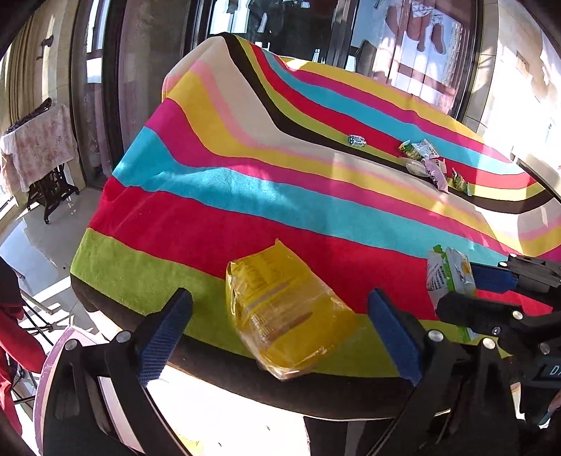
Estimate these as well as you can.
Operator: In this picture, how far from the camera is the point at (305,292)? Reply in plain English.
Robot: Around 0.09 m.
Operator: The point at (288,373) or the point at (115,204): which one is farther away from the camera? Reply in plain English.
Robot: That would be the point at (115,204).
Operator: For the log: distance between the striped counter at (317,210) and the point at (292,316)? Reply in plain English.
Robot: They're about 0.14 m apart.
